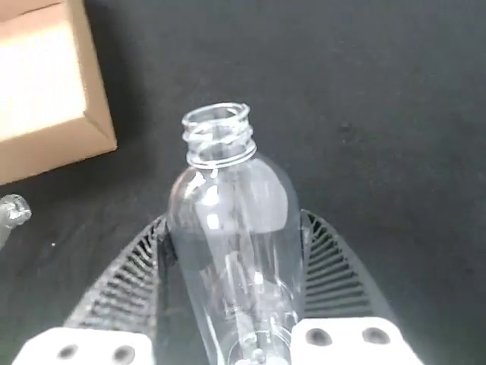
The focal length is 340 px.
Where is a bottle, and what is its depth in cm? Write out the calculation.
Position in the image: (233, 214)
Opposite edges: (172, 239), (299, 230)
Span in the image = √((299 − 172)² + (239 − 230)²) = 127 px
Physical span ≈ 4.4 cm
Distance = focal length × physical span / span in the image = 340 × 4.4 / 127 = 11.8 cm
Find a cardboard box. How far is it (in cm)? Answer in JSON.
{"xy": [56, 125], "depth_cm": 20.1}
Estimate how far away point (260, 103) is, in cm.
25.2
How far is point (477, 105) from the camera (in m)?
0.240
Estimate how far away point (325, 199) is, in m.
0.227
